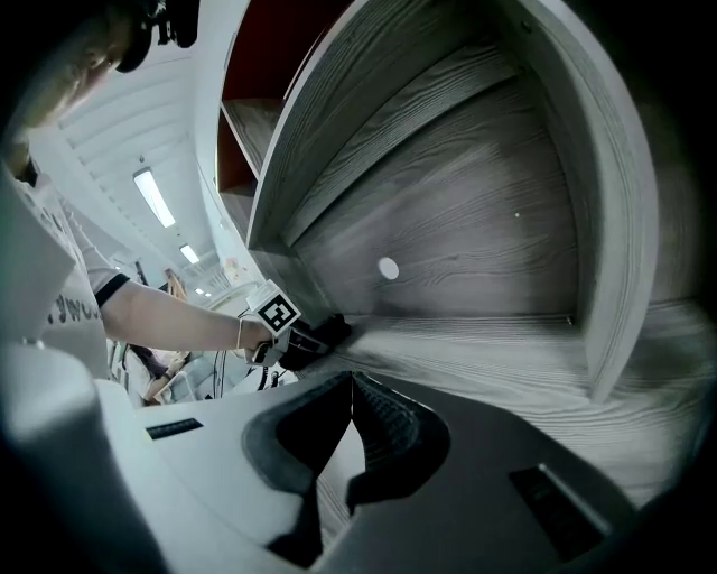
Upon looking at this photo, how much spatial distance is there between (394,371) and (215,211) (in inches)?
79.08

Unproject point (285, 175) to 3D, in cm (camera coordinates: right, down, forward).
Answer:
(-10.8, -17.0, 21.3)

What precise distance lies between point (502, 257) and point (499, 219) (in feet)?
0.162

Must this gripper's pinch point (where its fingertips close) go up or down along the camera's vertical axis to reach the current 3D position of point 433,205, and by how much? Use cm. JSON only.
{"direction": "up", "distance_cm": 16.8}

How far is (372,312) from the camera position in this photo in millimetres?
440

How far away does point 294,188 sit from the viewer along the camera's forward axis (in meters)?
0.272

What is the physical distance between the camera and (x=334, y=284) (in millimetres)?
497

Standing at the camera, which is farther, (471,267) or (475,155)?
(471,267)

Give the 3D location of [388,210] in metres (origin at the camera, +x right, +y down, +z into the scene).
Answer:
(0.050, -0.129, 0.260)

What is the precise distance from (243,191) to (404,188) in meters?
0.510

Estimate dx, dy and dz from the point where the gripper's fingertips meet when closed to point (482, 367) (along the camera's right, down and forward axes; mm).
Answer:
(155, 39, 57)

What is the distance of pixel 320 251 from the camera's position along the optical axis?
0.450 m

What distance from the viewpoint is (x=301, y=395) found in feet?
0.248

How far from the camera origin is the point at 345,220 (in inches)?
13.11

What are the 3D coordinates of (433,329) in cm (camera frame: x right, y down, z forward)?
(13.1, 6.9, 27.5)

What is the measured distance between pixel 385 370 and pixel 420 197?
0.262 meters

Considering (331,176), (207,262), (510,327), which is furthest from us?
(207,262)

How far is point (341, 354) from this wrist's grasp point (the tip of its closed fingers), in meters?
0.259

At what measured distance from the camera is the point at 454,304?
26.4cm

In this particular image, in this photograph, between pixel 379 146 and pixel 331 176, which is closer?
pixel 379 146

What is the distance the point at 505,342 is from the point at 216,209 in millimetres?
1977

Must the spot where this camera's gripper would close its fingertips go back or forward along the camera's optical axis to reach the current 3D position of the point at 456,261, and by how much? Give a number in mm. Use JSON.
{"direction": "forward", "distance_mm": 121}

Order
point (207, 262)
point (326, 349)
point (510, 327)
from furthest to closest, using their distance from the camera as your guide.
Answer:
point (207, 262) > point (326, 349) > point (510, 327)

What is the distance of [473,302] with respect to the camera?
23.6 cm

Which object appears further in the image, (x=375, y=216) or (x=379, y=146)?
(x=375, y=216)

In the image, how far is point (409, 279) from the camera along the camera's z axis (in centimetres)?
30.8
